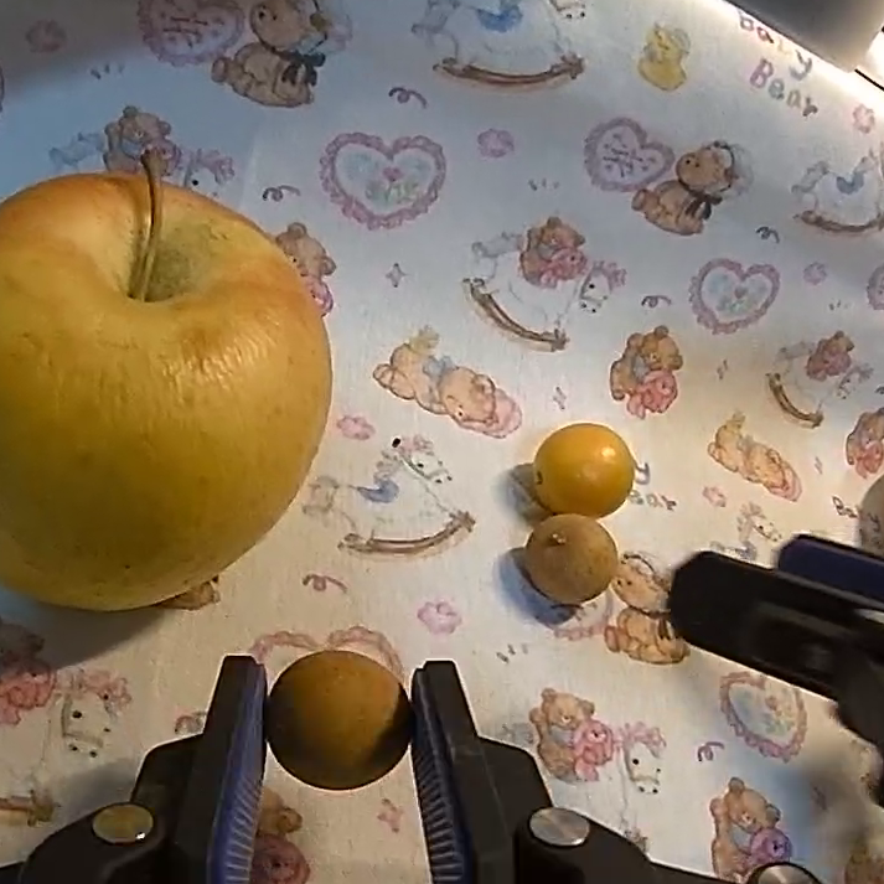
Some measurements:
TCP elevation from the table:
31 mm
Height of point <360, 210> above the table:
44 mm
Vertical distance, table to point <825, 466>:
0 mm
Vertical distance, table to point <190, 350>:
67 mm
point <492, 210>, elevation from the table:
54 mm
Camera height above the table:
149 mm
